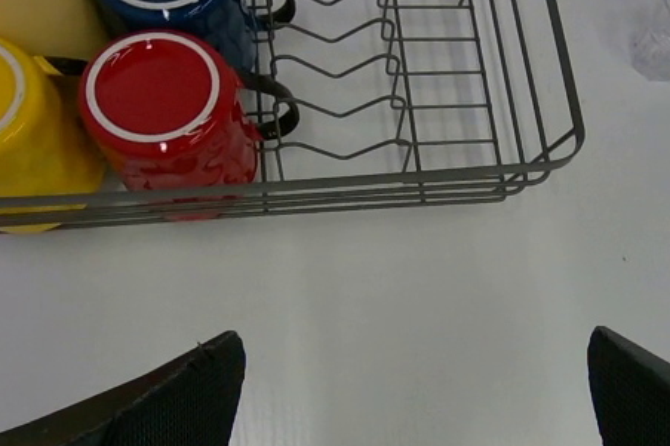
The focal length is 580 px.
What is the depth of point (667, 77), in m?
0.49
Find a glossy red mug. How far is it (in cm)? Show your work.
Position in the image: (165, 105)
Endpoints: (184, 35), (193, 186)
Apparent size = √((193 − 184)² + (186 − 35)²) = 151 px
Physical size ≈ 8.4 cm
Depth = focal length × physical size ÷ apparent size = 580 × 8.4 ÷ 151 = 32.3 cm
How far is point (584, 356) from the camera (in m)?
0.41
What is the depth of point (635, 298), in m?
0.43
